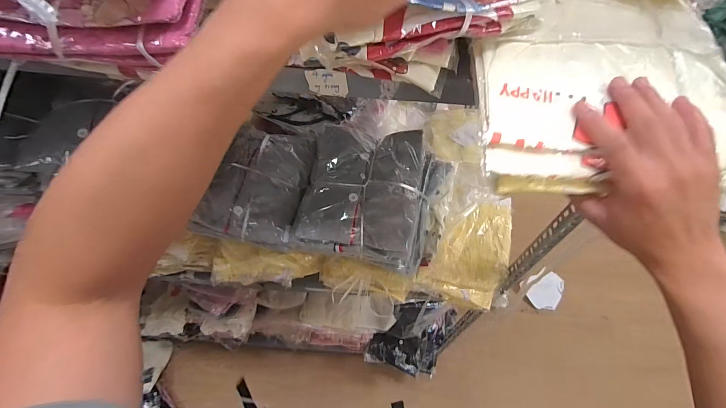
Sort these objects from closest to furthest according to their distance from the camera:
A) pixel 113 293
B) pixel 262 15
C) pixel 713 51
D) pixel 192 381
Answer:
pixel 262 15
pixel 113 293
pixel 713 51
pixel 192 381

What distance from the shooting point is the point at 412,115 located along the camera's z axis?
102.9 centimetres

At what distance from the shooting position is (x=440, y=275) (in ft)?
2.524

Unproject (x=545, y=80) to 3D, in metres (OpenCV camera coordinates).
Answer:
(0.164, -0.111, 0.301)

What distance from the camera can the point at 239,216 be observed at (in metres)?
0.674

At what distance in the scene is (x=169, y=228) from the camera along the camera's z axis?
23.4 centimetres

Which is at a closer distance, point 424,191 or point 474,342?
point 424,191

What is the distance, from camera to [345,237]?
63.8 centimetres

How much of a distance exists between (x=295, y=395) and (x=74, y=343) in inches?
63.75

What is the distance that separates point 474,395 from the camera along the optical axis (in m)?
1.632

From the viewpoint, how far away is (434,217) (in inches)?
30.47

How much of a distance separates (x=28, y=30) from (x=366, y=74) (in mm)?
315

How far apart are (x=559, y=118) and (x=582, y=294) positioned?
1833 mm

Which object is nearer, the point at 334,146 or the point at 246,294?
the point at 334,146

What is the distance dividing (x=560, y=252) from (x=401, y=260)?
1.509m

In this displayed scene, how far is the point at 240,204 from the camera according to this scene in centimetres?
68.2

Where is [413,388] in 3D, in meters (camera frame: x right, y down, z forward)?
(0.245, 0.895, 1.626)

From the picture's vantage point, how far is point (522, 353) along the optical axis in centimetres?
167.7

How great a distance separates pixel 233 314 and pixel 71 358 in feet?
3.469

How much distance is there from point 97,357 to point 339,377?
1597 mm

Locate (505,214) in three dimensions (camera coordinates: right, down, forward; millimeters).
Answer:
(365, 27, 854)

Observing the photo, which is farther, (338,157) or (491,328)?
(491,328)

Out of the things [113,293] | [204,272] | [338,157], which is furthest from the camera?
[204,272]
